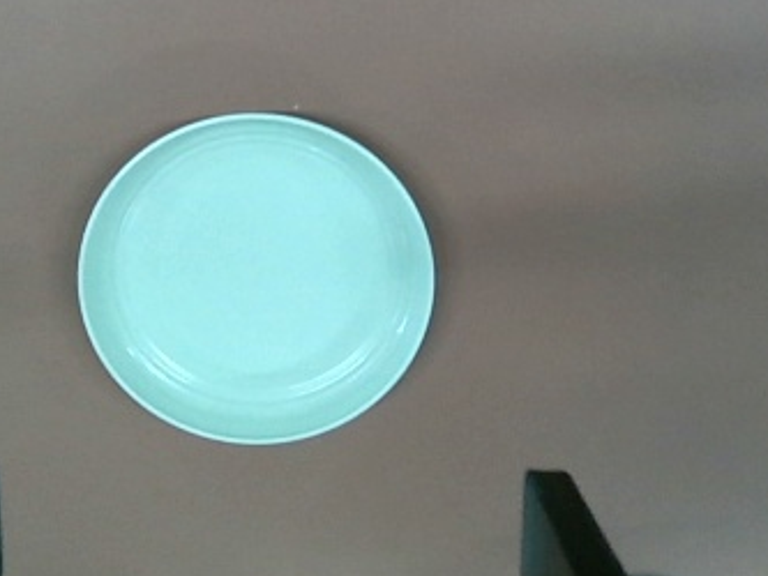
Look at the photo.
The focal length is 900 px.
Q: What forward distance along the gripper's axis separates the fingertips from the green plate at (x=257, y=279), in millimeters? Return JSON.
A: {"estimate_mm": 343}
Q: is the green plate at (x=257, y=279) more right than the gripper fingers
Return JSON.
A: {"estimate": false}
